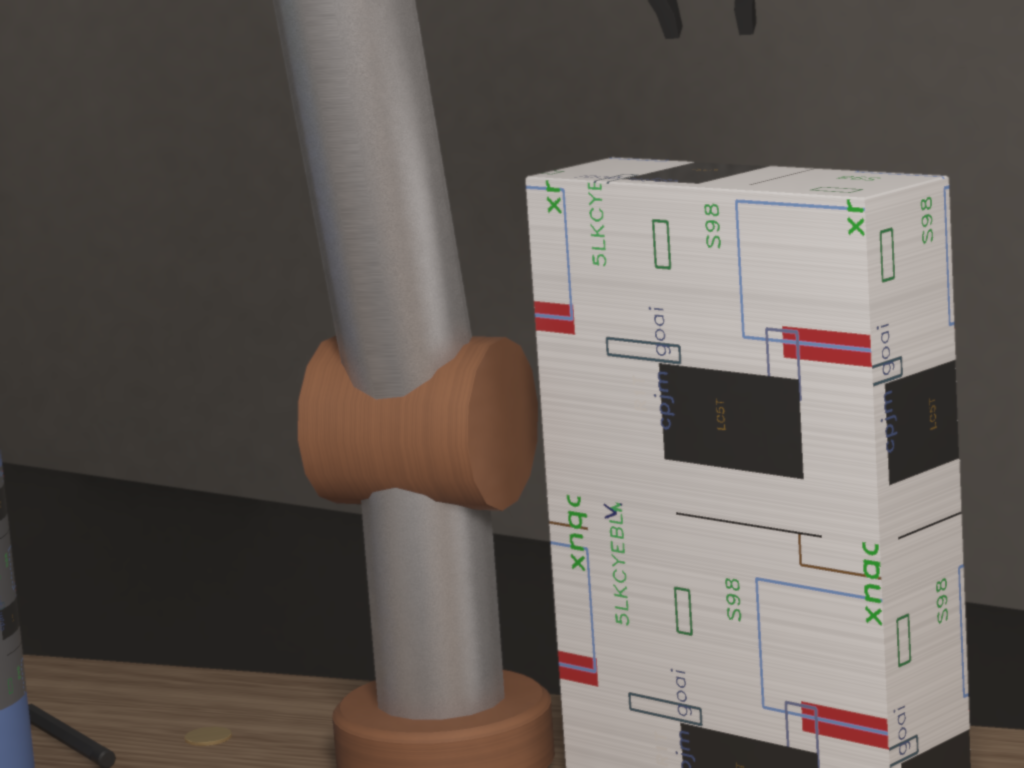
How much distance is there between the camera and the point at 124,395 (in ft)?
15.568

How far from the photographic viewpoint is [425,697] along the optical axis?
1.376 meters

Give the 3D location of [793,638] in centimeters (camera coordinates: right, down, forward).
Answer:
(12.2, 11.0, 126.6)

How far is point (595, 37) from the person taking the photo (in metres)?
3.993

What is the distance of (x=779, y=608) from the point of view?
126.8cm

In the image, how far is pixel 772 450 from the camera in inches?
49.31

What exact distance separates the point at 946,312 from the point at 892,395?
0.050 meters

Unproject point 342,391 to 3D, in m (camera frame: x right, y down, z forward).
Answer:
(-0.078, 0.003, 1.353)

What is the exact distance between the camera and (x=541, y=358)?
1.334m

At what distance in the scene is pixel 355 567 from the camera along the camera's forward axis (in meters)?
4.171

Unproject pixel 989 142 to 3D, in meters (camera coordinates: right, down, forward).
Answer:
(0.593, -0.300, 3.642)

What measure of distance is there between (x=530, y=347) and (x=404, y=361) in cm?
285.0

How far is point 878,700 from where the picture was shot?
124.1cm

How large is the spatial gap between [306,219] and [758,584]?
3.179 m

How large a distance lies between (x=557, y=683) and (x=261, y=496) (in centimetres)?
111.4

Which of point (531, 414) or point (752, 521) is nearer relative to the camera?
point (752, 521)

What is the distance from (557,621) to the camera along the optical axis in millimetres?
1362

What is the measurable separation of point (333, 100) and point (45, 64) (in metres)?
3.499

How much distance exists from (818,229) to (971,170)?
2503mm
